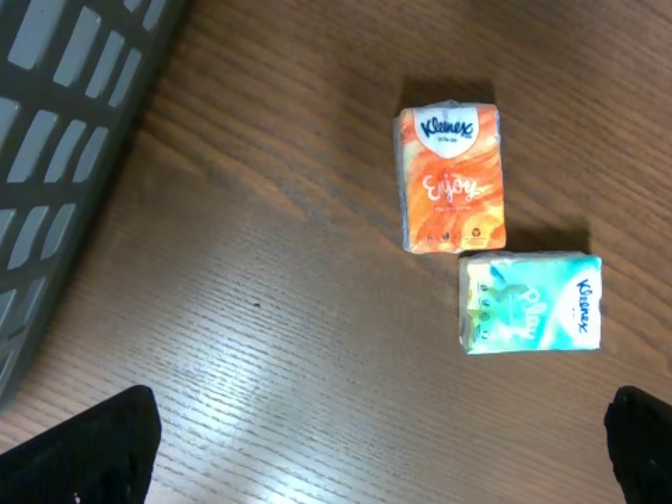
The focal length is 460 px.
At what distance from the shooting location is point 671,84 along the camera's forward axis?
24.8cm

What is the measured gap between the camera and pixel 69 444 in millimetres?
75

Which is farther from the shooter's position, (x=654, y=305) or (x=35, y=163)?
(x=654, y=305)

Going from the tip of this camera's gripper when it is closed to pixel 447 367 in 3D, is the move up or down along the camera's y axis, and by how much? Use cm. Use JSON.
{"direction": "down", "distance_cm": 3.5}

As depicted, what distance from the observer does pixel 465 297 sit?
0.791 feet

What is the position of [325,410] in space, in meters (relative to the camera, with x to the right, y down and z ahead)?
(-0.006, 0.094, 0.269)

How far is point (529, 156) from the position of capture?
25.3cm

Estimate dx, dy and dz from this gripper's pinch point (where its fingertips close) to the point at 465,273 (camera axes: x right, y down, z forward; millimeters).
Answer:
(61, -22, 144)

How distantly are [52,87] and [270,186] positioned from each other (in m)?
0.117

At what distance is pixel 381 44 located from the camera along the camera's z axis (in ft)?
0.816

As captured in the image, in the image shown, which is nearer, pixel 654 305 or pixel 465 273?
pixel 465 273

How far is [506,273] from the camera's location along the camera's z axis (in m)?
0.232

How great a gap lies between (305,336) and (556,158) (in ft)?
0.585

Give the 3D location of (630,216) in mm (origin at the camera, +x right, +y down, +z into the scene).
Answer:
(176, -21, 256)

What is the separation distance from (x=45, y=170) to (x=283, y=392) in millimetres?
164

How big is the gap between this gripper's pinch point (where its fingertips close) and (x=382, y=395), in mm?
181

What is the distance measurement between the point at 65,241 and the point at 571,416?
0.296 metres

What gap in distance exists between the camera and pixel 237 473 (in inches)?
10.75

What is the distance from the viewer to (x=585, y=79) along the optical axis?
24.9 cm

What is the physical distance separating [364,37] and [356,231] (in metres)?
0.107

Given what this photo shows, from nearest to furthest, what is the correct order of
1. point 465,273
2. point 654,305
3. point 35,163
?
point 35,163 → point 465,273 → point 654,305

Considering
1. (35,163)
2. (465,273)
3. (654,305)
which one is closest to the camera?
(35,163)

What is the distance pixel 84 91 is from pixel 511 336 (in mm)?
219

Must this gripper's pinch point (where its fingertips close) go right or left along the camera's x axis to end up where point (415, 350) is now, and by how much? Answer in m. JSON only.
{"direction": "right", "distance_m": 0.039}

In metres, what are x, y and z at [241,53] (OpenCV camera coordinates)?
(-0.050, -0.107, 0.250)

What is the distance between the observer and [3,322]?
20.4 centimetres

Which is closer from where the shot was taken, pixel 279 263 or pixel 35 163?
pixel 35 163
